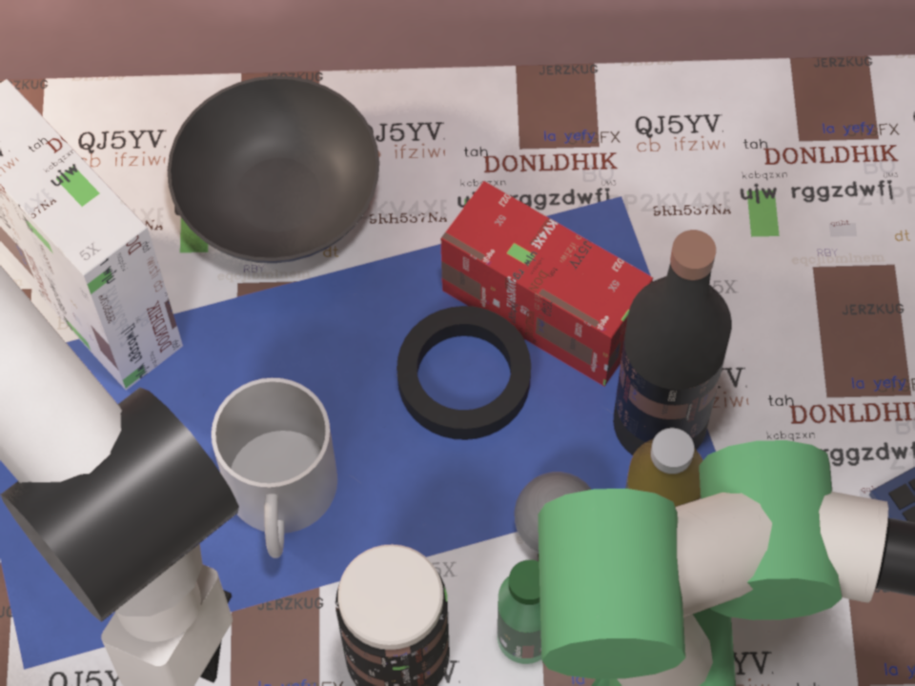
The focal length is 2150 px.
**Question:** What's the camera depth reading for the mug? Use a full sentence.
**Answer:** The distance between the lens and the mug is 6ft.

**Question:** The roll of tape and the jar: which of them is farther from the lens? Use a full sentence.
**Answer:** Between the roll of tape and the jar, the one lying at greater depth is the roll of tape.

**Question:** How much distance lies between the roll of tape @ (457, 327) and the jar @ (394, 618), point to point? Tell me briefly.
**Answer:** Straight-line distance, the roll of tape @ (457, 327) to the jar @ (394, 618): 1ft.

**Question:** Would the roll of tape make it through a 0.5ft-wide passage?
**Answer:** Yes

